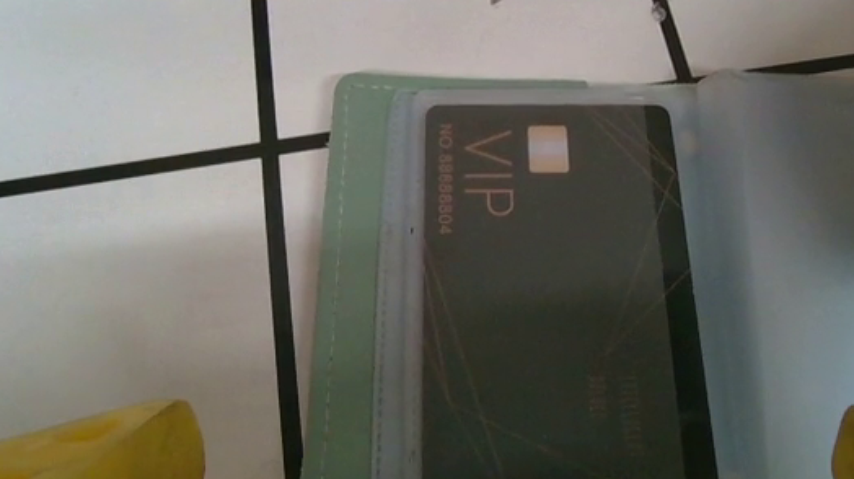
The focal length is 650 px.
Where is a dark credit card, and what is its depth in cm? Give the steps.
Position in the image: (567, 417)
Edges: (422, 324), (696, 324)
Span in pixels = 696 - 422 = 274 px
True span ≈ 5.6 cm
Distance = focal length × true span / span in pixels = 650 × 5.6 / 274 = 13.3 cm
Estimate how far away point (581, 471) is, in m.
0.120
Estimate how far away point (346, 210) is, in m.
0.142
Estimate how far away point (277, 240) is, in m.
0.139
